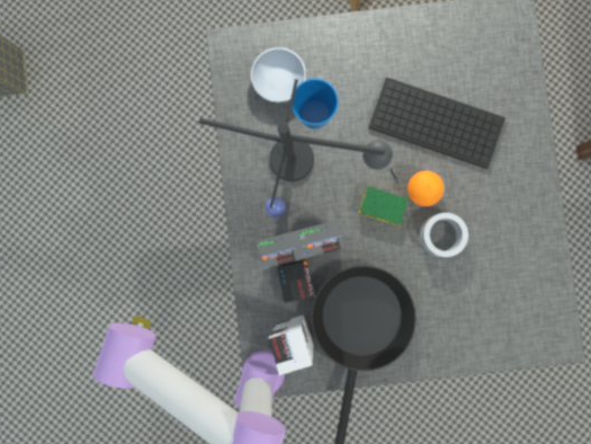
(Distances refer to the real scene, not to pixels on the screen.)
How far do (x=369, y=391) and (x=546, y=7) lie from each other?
1855mm

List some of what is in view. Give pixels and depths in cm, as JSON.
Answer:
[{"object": "box", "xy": [301, 243], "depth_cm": 90.8}, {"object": "sponge", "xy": [383, 205], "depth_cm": 108.7}, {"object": "pan", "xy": [361, 326], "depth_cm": 109.9}]

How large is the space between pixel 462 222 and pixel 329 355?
42.9 cm

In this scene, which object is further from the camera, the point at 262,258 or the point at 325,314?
the point at 325,314

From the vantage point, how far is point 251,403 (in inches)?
31.24

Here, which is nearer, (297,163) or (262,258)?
(262,258)

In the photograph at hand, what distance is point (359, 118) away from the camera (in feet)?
3.73

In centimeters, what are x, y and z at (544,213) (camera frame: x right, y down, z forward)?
(59.4, -2.0, 110.0)

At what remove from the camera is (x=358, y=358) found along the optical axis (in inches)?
42.65

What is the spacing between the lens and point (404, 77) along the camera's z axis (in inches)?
44.83

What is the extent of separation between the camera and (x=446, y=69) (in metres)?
1.14

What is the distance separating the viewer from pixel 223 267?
6.727ft

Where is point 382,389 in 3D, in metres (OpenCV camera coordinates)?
(0.372, 0.716, 1.981)

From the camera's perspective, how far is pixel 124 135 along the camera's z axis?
211.2cm

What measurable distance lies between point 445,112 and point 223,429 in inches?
33.46

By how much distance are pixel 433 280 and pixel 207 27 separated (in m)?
1.60

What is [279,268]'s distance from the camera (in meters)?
1.09
